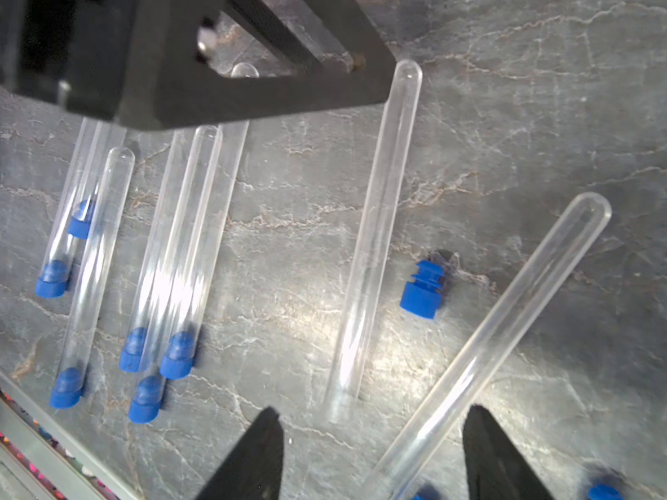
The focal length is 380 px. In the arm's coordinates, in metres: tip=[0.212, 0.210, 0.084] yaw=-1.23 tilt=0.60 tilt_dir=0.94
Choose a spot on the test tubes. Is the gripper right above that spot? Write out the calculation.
Test tubes: pixel (376, 240)
Going straight down, the gripper lands at: (435, 347)
Offset right in the image ≈ -0.027 m
Offset up in the image ≈ 0.044 m
Image right, in the arm's axes = (cos(yaw), sin(yaw)) = (cos(-1.23), sin(-1.23)) = (0.334, -0.942)
Image up, in the arm's axes = (-sin(yaw), cos(yaw)) = (0.942, 0.334)
Move = offset right × image right + offset up × image up = -0.027 × (0.334, -0.942) + 0.044 × (0.942, 0.334) = (0.032, 0.040) m
Target = tip + move = (0.212, 0.210) + (0.032, 0.040) = (0.244, 0.250) m
Distance to move = √(0.032² + 0.040²) = 0.051 m
Lined up (within 0.02 m)? 0.051 ≥ 0.02, so no
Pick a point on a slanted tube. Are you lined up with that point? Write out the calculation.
Slanted tube: pixel (494, 350)
Going straight down, the gripper lands at: (435, 347)
Offset right in the image ≈ 0.024 m
Offset up in the image ≈ 0.002 m
Image right, in the arm's axes = (cos(yaw), sin(yaw)) = (cos(-1.23), sin(-1.23)) = (0.334, -0.942)
Image up, in the arm's axes = (-sin(yaw), cos(yaw)) = (0.942, 0.334)
Move = offset right × image right + offset up × image up = 0.024 × (0.334, -0.942) + 0.002 × (0.942, 0.334) = (0.010, -0.022) m
Target = tip + move = (0.212, 0.210) + (0.010, -0.022) = (0.222, 0.188) m
Distance to move = √(0.010² + (-0.022)²) = 0.024 m
Lined up (within 0.02 m)? 0.024 ≥ 0.02, so no
